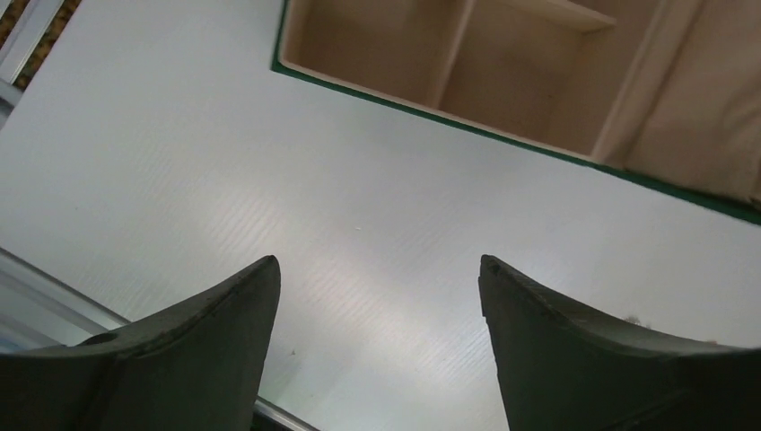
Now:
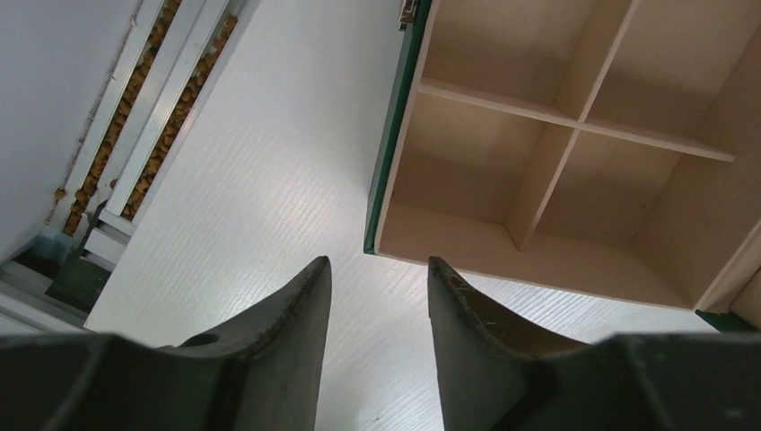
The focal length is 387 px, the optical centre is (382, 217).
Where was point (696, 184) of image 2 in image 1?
[589, 58]
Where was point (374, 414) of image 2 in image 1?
[290, 347]
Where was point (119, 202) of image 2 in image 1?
[13, 67]
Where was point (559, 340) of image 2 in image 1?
on the gripper
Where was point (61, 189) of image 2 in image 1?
out of view
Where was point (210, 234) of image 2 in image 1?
[116, 101]
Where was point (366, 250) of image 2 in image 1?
[272, 61]
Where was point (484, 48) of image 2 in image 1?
out of view
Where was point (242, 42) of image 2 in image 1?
out of view
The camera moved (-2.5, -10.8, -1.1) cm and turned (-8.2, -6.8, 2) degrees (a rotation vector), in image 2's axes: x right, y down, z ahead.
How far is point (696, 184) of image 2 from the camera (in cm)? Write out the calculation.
Same point in image 1: (589, 58)
Lens distortion: small
Corrected for the turn = (589, 58) rotated by (8.2, 6.8, -2) degrees = (665, -37)
Shift in y = -37 - 184 = -221 px
Pixels from centre = -37 - 217 = -254 px
Depth = (focal length · move down - pixels from centre · move ahead) / shift = (387 · (-10.8) - (-254) · (-1.1)) / (-221) = (-4179.6 - 279.4) / (-221) = -4459 / (-221) = 20.2 cm
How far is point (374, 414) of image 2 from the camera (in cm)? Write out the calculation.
Same point in image 1: (290, 347)
Lens distortion: small
Corrected for the turn = (290, 347) rotated by (8.2, 6.8, -2) degrees = (343, 288)
Shift in y = 288 - 414 = -126 px
Pixels from centre = 288 - 217 = 71 px
Depth = (focal length · move down - pixels from centre · move ahead) / shift = (387 · (-10.8) - 71 · (-1.1)) / (-126) = (-4179.6 - (-78.1)) / (-126) = -4101.5 / (-126) = 32.6 cm
